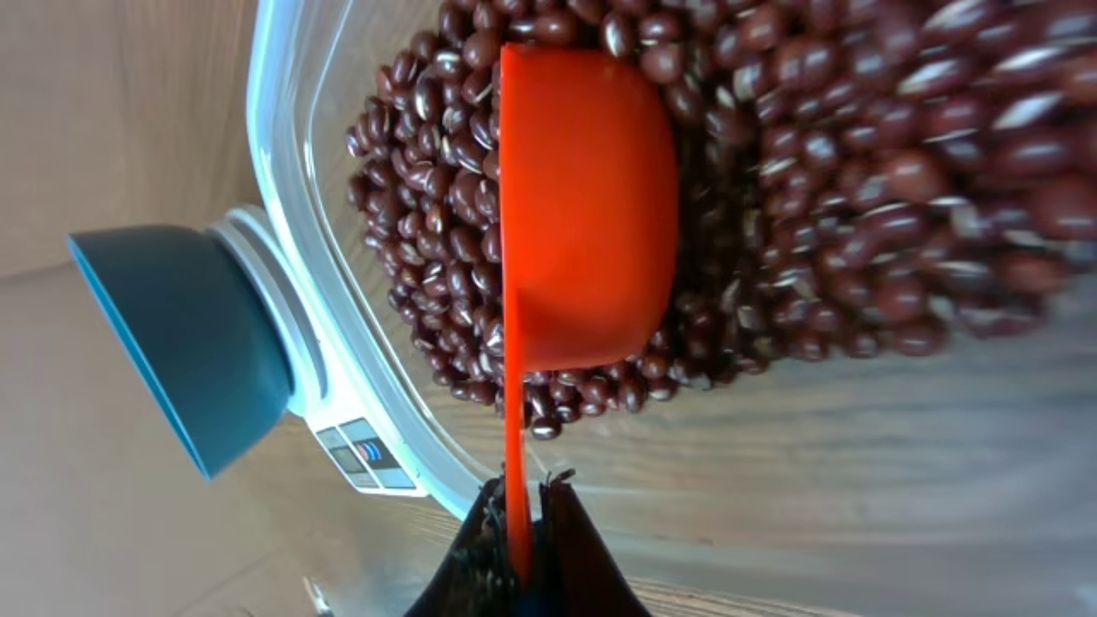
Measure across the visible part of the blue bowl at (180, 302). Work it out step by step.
Real span ≈ 14.0 cm
Edges: (135, 228), (261, 437)
Span in pixels = sqrt((261 - 135)^2 + (437 - 228)^2) = 244 px
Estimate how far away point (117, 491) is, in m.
0.915
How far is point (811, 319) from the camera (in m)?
0.095
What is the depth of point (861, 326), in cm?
9.0
